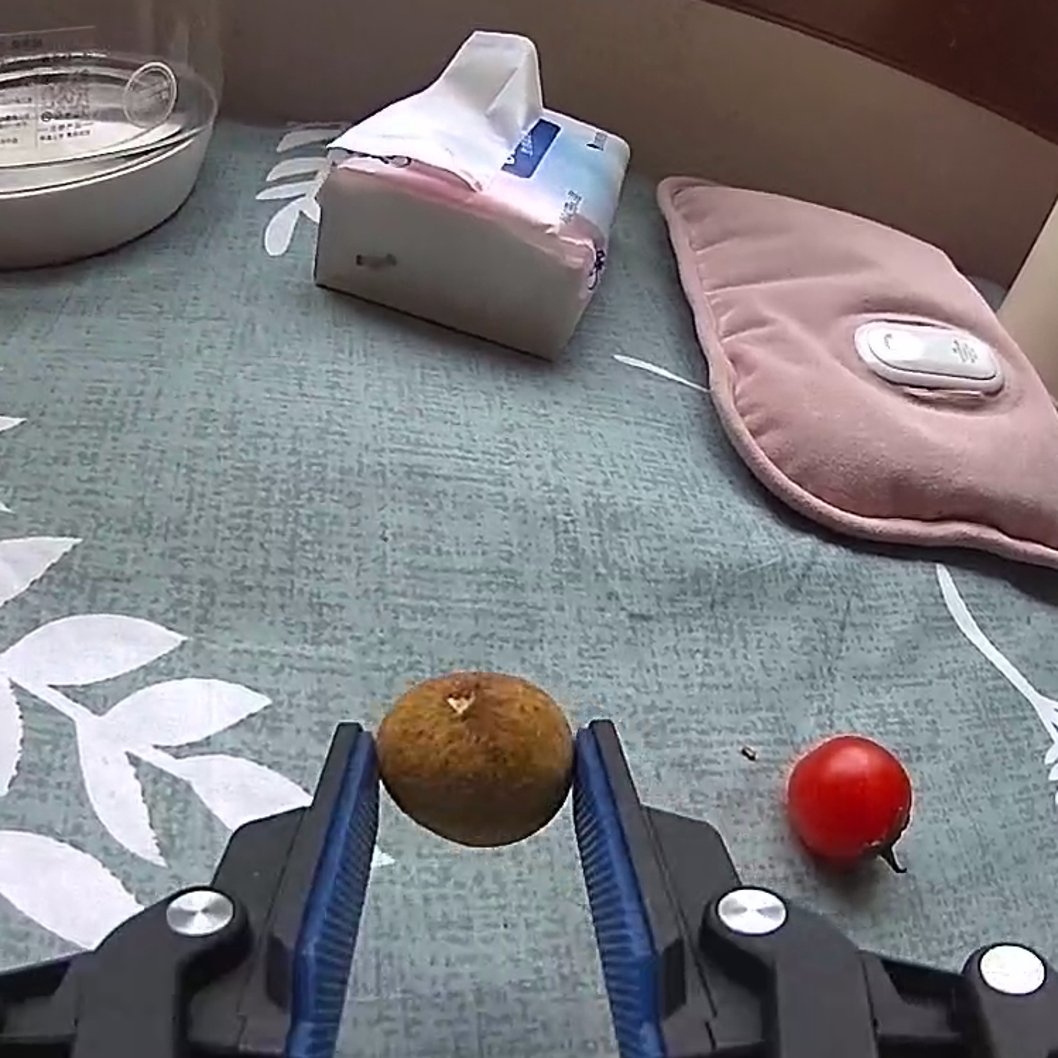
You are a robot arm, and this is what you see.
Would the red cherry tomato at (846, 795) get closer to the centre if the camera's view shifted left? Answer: no
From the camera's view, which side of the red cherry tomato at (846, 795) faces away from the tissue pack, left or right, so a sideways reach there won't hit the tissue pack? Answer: right
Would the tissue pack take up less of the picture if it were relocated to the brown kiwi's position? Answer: no
